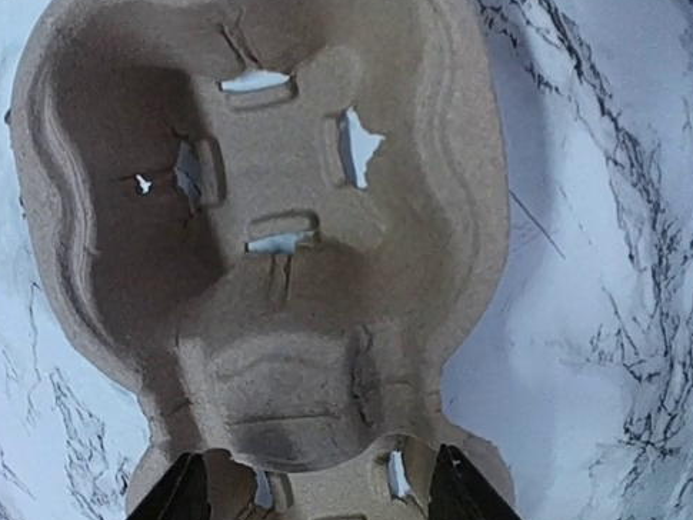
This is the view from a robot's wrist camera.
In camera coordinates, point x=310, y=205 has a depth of 5.4 in.
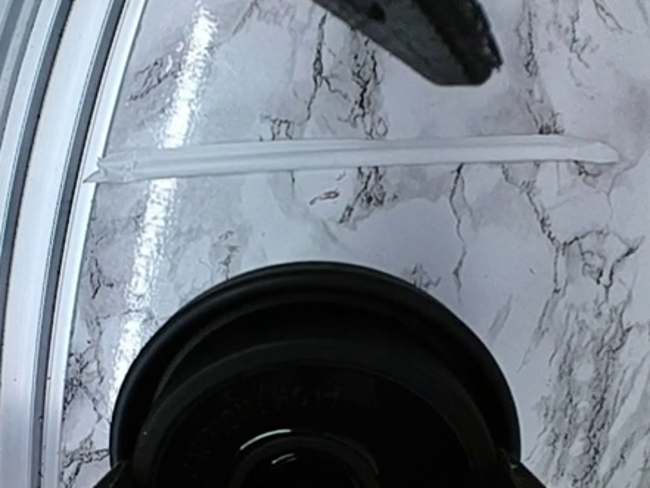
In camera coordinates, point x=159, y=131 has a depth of 8.2 in.
